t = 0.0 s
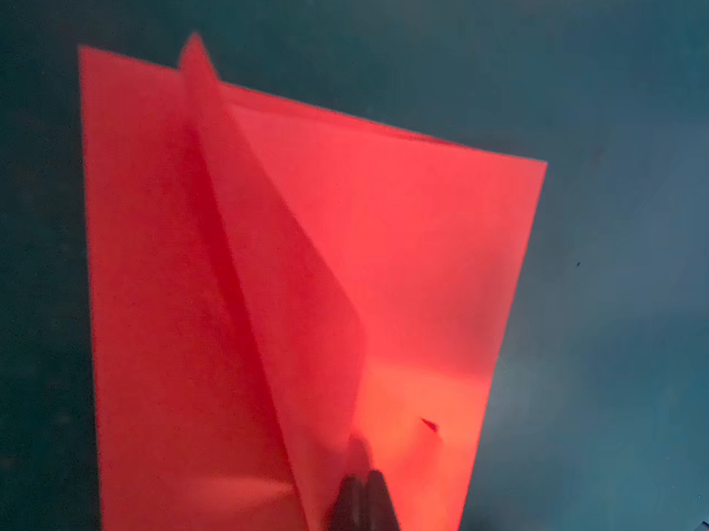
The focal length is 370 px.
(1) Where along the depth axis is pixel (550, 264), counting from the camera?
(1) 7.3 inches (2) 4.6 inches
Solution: (2)
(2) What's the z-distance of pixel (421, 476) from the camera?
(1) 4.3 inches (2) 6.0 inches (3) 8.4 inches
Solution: (1)
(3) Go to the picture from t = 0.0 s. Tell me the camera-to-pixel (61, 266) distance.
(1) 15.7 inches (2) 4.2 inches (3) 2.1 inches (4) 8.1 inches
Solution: (3)
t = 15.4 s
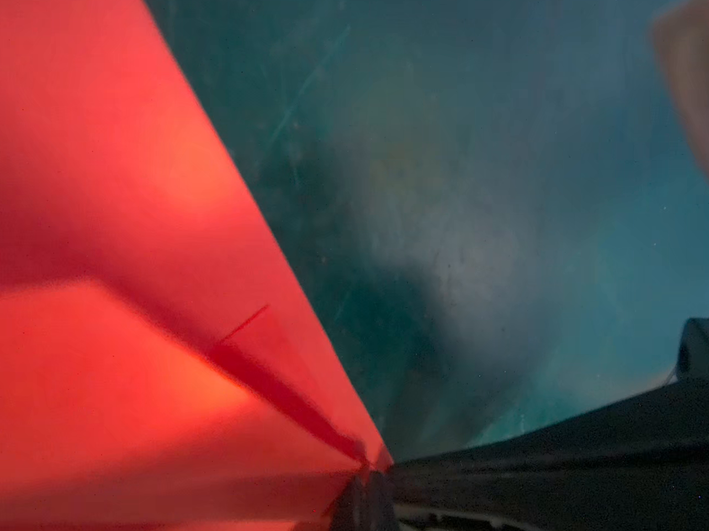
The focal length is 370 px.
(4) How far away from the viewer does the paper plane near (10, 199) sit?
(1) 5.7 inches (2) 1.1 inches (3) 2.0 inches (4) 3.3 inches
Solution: (3)
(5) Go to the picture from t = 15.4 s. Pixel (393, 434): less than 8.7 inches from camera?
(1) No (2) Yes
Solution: (2)
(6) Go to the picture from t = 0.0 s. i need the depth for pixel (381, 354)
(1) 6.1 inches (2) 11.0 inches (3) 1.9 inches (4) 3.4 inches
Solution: (4)
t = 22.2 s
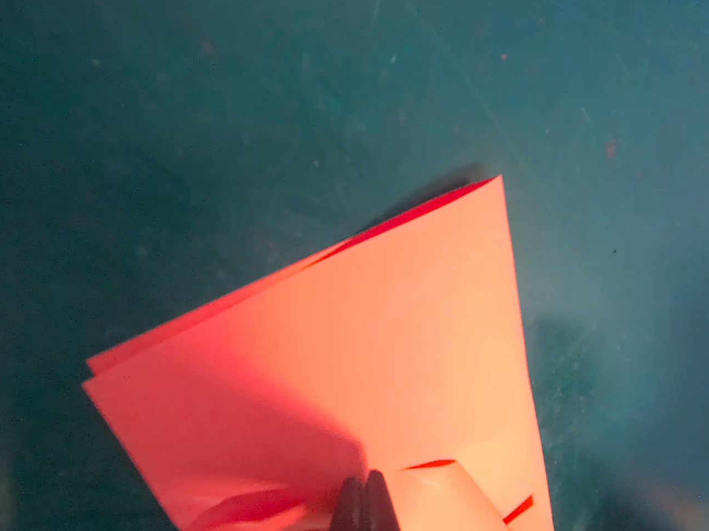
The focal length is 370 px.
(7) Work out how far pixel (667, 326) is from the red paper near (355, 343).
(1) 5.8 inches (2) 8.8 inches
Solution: (1)
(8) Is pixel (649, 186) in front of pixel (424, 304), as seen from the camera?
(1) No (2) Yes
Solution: (1)
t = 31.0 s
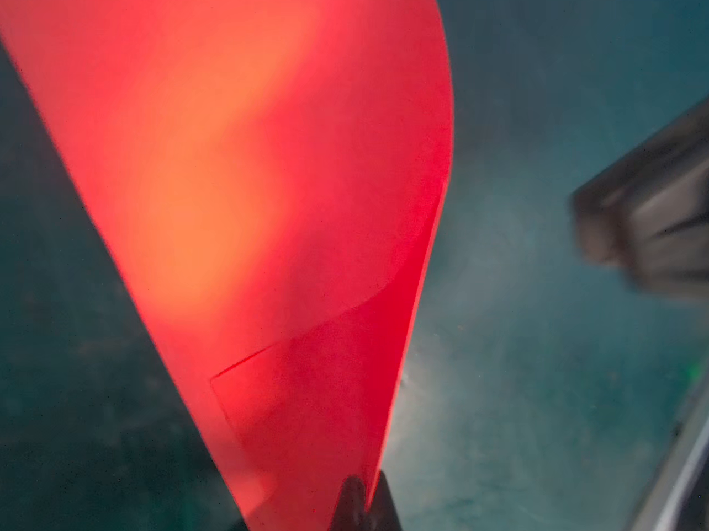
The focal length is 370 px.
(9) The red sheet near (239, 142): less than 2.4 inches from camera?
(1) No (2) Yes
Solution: (1)
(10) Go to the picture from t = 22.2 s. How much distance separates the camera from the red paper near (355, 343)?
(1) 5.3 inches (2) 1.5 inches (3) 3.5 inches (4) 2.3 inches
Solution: (3)
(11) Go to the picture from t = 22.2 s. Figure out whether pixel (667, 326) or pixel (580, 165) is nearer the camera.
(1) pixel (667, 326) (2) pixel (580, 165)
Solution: (2)
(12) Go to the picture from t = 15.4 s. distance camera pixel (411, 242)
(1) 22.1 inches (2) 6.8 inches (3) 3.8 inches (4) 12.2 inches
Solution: (3)
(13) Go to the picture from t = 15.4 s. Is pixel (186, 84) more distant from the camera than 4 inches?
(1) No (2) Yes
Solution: (1)
